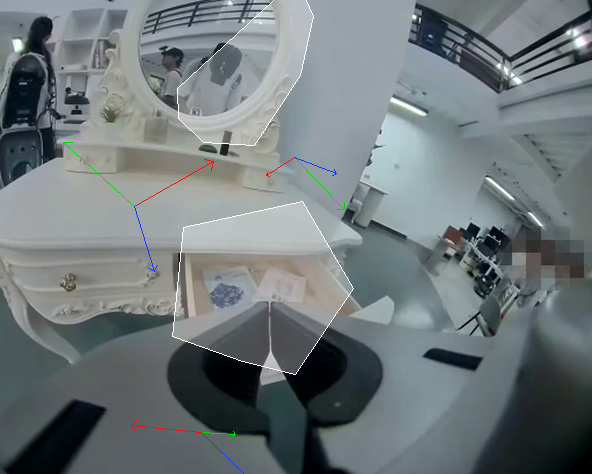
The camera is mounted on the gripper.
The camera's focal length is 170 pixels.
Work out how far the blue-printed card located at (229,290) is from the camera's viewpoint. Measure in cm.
roughly 35.9 cm

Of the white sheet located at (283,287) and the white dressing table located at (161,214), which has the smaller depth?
the white dressing table

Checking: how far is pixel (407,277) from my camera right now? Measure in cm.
roughly 235.8 cm

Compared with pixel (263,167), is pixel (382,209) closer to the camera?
no

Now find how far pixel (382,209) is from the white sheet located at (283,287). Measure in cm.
roughly 382.7 cm

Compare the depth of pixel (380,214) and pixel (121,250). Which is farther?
pixel (380,214)

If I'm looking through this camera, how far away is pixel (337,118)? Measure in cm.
roughly 74.8 cm

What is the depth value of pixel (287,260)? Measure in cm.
roughly 52.6 cm

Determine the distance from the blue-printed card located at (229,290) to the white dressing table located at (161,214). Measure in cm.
roughly 21.1 cm

